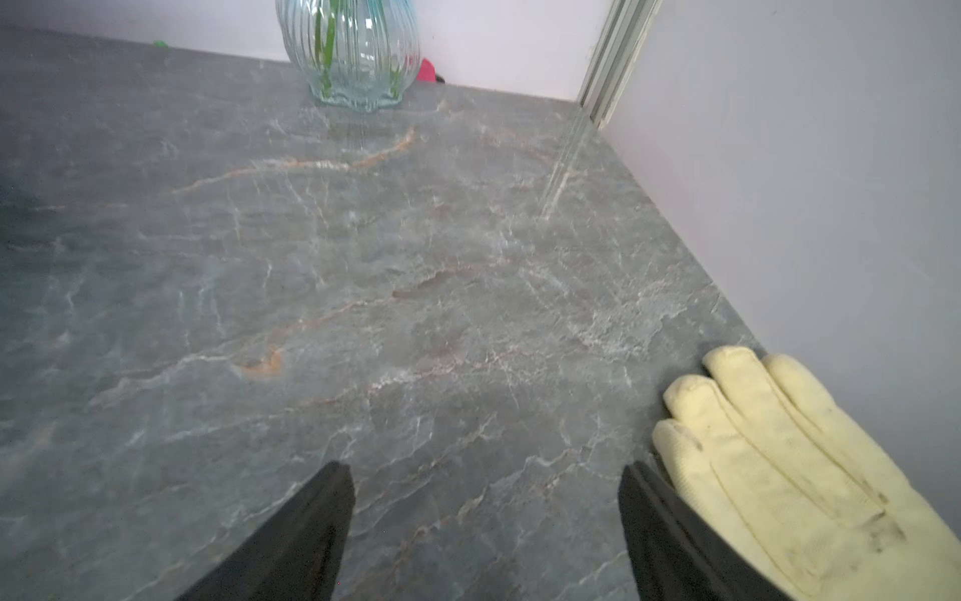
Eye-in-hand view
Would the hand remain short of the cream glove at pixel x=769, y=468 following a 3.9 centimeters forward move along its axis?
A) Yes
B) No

A)

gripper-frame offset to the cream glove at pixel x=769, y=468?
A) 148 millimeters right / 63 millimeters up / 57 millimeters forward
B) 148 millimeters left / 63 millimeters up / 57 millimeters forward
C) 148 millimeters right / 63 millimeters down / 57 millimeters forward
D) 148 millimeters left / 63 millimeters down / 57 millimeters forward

C)

